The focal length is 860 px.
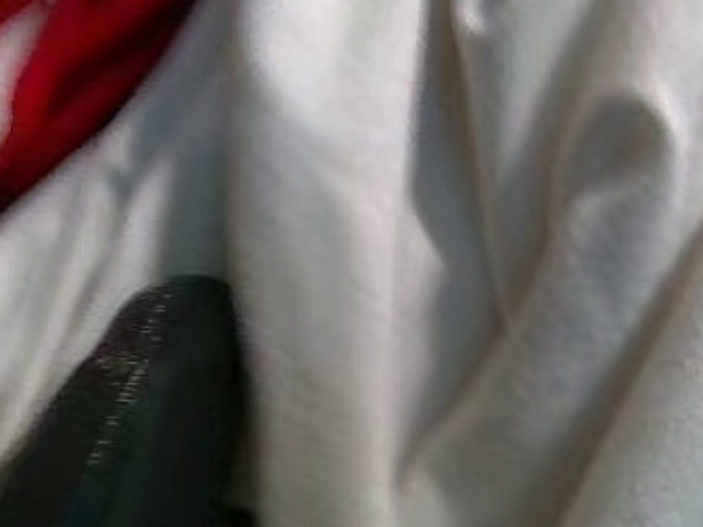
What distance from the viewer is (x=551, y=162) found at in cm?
9.3

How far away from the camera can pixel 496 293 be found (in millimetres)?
93

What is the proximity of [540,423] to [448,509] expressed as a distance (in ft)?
0.044

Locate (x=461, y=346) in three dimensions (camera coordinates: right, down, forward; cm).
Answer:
(1.2, 0.9, 9.3)

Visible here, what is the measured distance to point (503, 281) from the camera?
0.092m

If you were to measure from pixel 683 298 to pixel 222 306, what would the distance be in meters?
0.051

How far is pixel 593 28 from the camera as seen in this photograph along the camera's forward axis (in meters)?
0.094

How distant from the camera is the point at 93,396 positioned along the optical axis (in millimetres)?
79

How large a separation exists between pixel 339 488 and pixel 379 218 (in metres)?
0.029

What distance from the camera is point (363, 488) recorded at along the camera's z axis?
0.089 metres

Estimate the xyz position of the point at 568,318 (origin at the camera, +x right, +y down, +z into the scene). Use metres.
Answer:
(0.022, 0.006, 0.085)

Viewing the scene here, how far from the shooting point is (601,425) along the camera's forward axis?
84 mm

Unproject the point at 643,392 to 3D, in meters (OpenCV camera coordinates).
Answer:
(0.029, 0.013, 0.081)

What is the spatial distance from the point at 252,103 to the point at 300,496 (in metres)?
0.043

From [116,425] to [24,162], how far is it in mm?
54

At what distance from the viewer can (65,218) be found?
0.363 feet

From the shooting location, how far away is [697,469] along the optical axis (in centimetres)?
7.6
